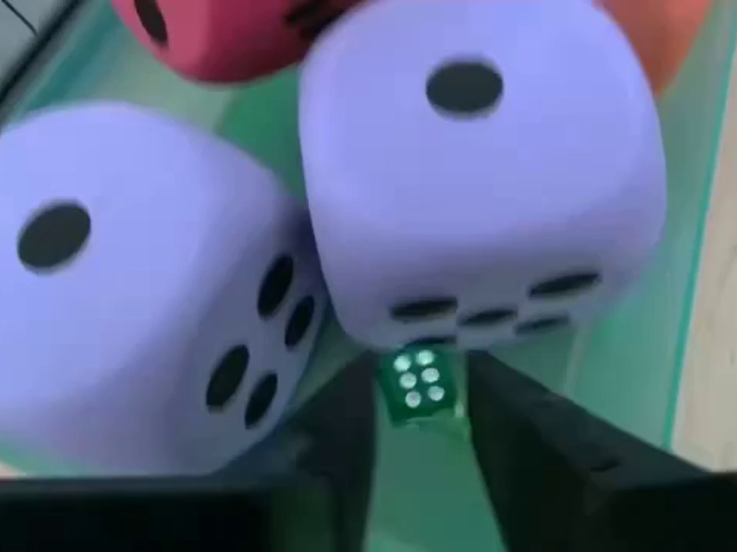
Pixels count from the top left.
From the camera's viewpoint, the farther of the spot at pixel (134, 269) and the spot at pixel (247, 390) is the spot at pixel (247, 390).
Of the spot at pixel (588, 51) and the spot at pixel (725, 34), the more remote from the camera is the spot at pixel (725, 34).
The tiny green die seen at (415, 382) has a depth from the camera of 10 cm.
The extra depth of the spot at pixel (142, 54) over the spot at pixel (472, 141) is 13 cm.
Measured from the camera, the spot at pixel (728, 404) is 15 cm away.
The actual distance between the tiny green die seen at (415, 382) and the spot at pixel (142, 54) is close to 22 cm.
